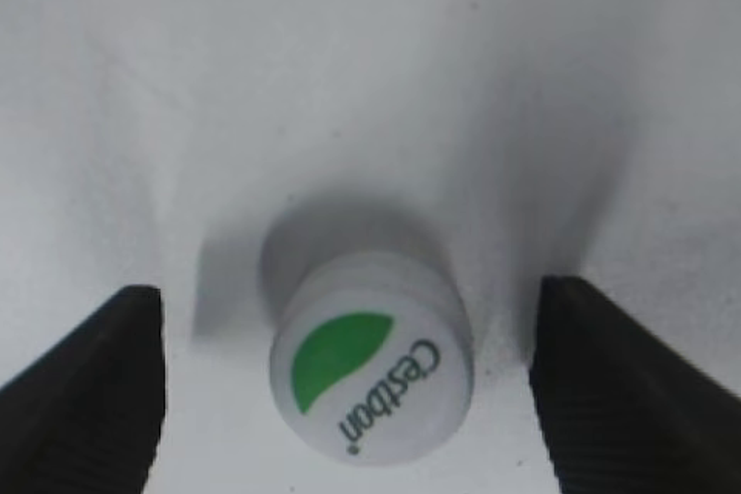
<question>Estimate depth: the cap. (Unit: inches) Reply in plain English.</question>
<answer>Depth: 4.2 inches.</answer>
